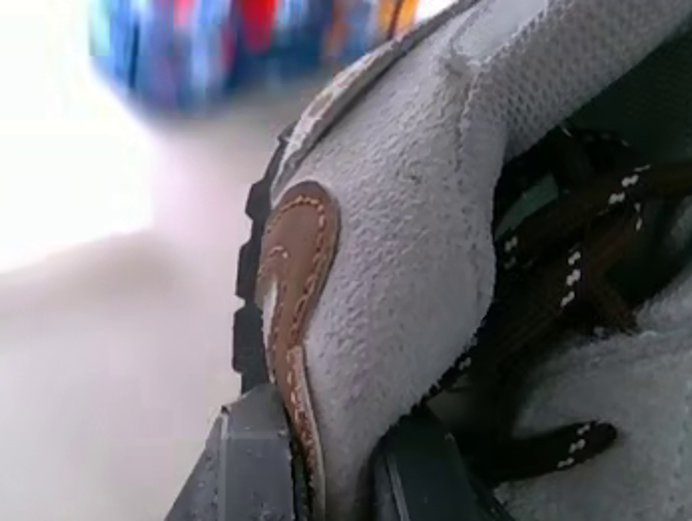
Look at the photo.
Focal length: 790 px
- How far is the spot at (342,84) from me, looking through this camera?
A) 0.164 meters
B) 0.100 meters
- B
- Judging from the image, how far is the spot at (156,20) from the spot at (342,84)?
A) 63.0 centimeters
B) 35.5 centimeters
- B
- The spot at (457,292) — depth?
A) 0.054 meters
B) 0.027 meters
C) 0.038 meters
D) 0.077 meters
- D
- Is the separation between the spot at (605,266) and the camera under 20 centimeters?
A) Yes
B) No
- A
